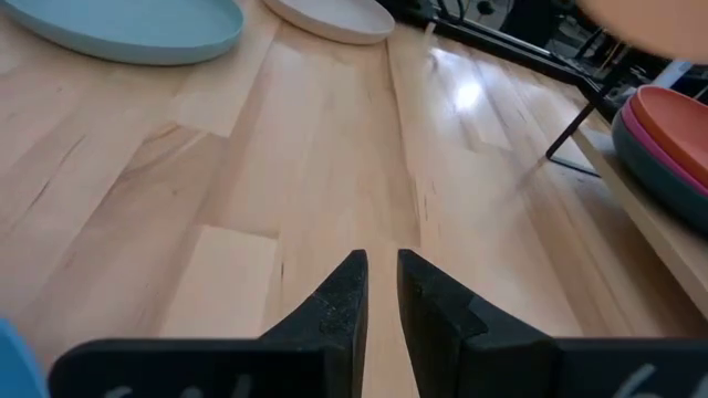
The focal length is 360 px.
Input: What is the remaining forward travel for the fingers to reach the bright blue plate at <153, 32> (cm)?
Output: 24.0 centimeters
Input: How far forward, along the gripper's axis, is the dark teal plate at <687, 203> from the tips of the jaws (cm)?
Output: 15.1 centimeters
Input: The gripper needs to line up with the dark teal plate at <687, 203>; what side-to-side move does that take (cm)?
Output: 23.7 centimeters right
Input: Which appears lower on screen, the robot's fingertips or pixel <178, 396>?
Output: pixel <178, 396>
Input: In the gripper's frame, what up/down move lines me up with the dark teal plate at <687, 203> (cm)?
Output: 3.9 centimeters down
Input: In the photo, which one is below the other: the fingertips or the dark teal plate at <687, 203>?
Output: the fingertips
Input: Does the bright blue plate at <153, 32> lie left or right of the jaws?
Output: left
